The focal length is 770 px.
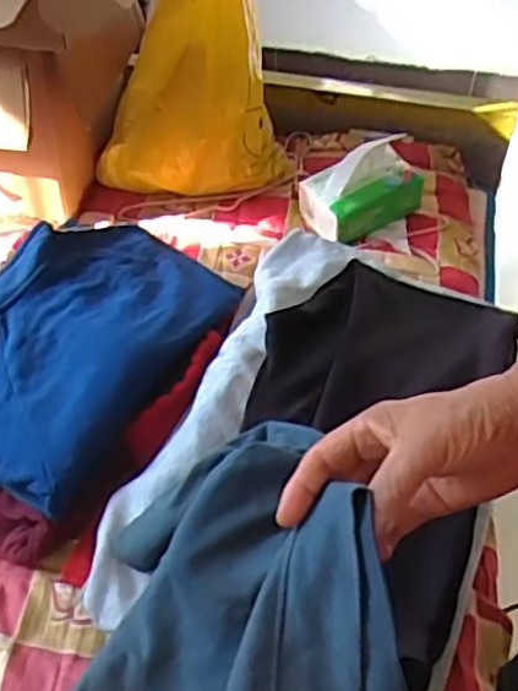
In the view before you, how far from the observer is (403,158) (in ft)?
3.791

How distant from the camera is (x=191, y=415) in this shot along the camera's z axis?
72.4 cm

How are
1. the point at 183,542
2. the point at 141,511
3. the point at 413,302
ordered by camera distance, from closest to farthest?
the point at 183,542 → the point at 141,511 → the point at 413,302

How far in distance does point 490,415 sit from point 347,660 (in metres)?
0.156

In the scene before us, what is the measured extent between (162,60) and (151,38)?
30 millimetres

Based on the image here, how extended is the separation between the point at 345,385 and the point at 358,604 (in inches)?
13.31

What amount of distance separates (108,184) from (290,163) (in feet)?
0.909

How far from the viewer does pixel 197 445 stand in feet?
2.262

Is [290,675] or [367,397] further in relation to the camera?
[367,397]

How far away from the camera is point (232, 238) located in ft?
3.485

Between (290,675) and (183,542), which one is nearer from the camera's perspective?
(290,675)

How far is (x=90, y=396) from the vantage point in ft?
2.357

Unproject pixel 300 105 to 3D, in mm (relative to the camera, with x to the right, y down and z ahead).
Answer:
(64, -370, 1193)

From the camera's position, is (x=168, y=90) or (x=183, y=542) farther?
(x=168, y=90)

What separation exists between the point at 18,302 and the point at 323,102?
0.623 meters

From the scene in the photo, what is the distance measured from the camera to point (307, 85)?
119.8 centimetres

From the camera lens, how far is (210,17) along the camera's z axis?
968mm

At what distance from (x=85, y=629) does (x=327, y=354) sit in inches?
13.52

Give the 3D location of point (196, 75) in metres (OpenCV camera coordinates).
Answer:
(-0.082, -0.354, 1.004)

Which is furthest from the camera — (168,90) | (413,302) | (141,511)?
(168,90)

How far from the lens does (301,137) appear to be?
1201 mm

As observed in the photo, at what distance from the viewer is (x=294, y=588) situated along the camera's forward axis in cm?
44.1

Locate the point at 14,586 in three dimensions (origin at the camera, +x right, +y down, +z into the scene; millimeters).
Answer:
(-230, 226, 713)
